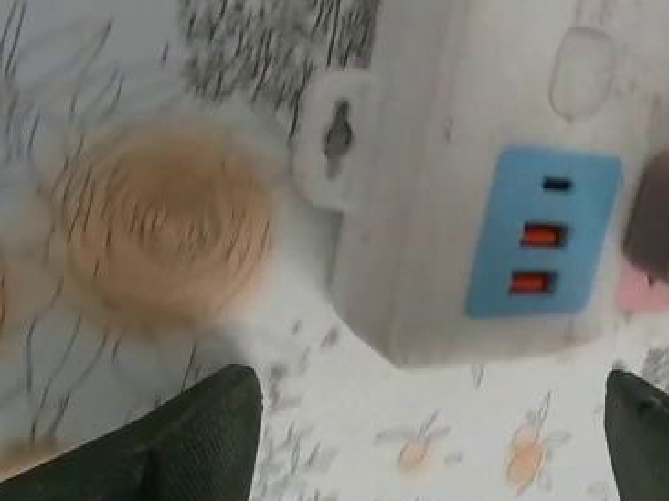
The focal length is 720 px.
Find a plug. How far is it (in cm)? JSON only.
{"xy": [552, 198], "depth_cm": 13.6}
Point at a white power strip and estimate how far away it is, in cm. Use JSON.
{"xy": [509, 44], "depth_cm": 11.9}
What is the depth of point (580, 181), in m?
0.138
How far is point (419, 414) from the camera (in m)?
0.183
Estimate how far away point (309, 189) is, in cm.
14.5
